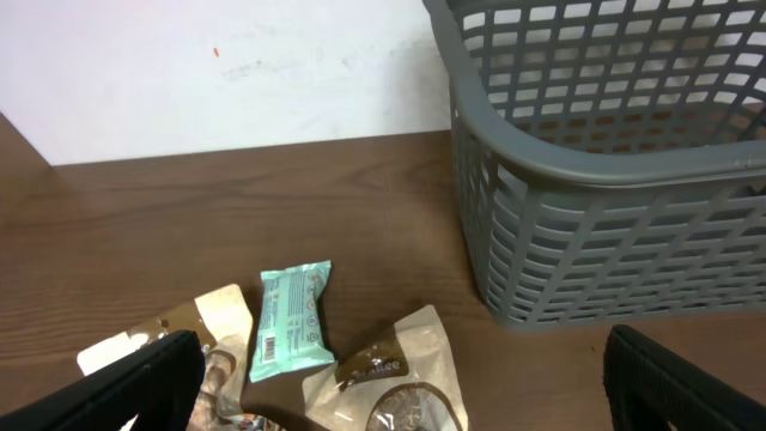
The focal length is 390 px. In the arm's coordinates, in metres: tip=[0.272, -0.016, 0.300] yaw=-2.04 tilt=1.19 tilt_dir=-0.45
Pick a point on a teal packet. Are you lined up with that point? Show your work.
Teal packet: at (291, 351)
Spot straight below the gripper: below the image
Error right in the image ≈ -0.110 m
Error up in the image ≈ 0.122 m
Image right, in the arm's axes = (cos(yaw), sin(yaw)) = (cos(-2.04), sin(-2.04)) = (-0.452, -0.892)
Image up, in the arm's axes = (-sin(yaw), cos(yaw)) = (0.892, -0.452)
Move = error right · image right + error up · image up = -0.110 · (-0.452, -0.892) + 0.122 · (0.892, -0.452) = (0.159, 0.043) m
Goal = tip + move = (0.272, -0.016) + (0.159, 0.043) = (0.431, 0.027) m
Distance to move = √(0.159² + 0.043²) = 0.165 m
Lined up (within 0.02 m)? 0.165 ≥ 0.02, so no
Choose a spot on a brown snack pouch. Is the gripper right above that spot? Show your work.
Brown snack pouch: at (389, 389)
Spot straight below the gripper: below the image
Error right in the image ≈ -0.010 m
Error up in the image ≈ 0.078 m
Image right, in the arm's axes = (cos(yaw), sin(yaw)) = (cos(-2.04), sin(-2.04)) = (-0.452, -0.892)
Image up, in the arm's axes = (-sin(yaw), cos(yaw)) = (0.892, -0.452)
Move = error right · image right + error up · image up = -0.010 · (-0.452, -0.892) + 0.078 · (0.892, -0.452) = (0.074, -0.026) m
Goal = tip + move = (0.272, -0.016) + (0.074, -0.026) = (0.346, -0.042) m
Distance to move = √(0.074² + (-0.026)²) = 0.078 m
Lined up (within 0.02 m)? 0.078 ≥ 0.02, so no
